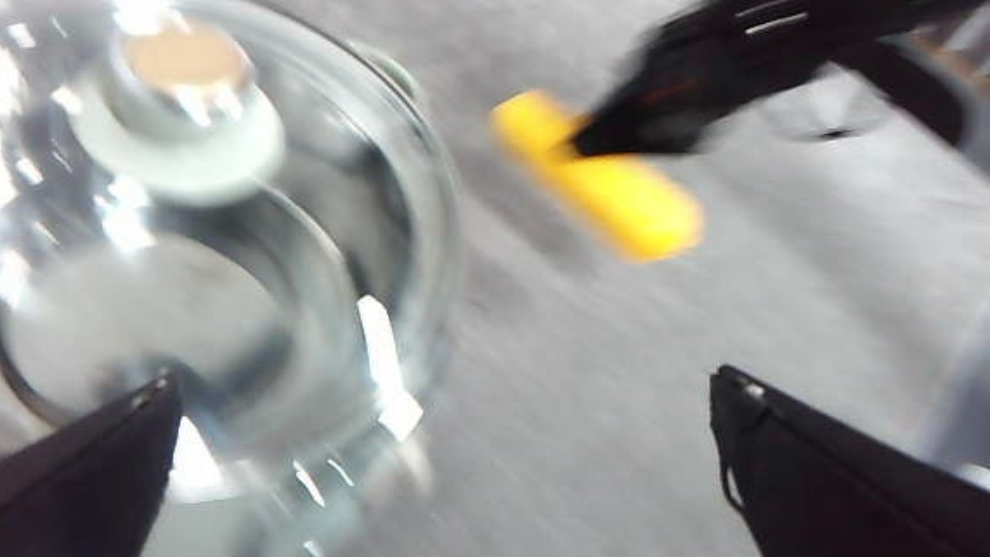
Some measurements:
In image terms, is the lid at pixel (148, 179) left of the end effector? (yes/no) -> Yes.
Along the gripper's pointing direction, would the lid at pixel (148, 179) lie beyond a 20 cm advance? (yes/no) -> No.
